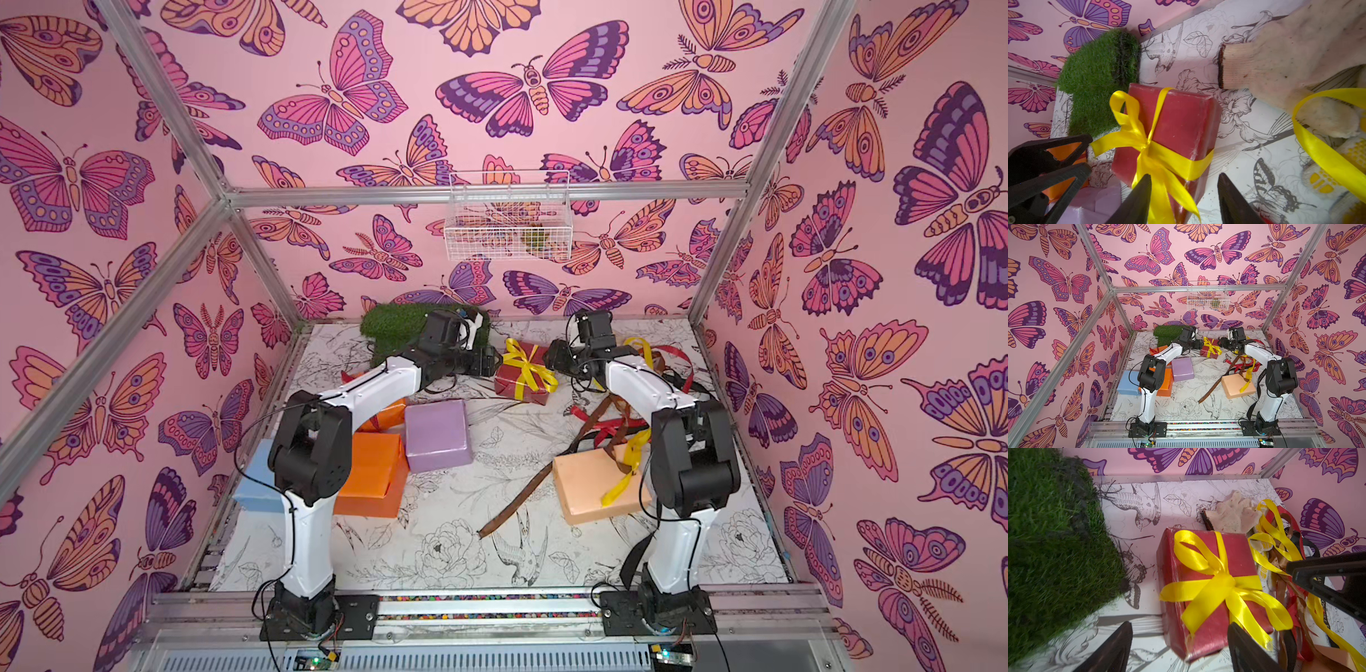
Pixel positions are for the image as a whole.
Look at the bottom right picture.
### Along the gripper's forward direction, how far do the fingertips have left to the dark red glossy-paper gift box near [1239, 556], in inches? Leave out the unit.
3.9

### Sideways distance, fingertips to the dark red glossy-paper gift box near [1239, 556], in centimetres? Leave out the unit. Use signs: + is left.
-8.5

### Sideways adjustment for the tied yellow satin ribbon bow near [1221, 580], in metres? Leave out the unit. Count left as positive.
-0.039

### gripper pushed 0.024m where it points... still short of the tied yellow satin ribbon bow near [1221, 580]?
yep

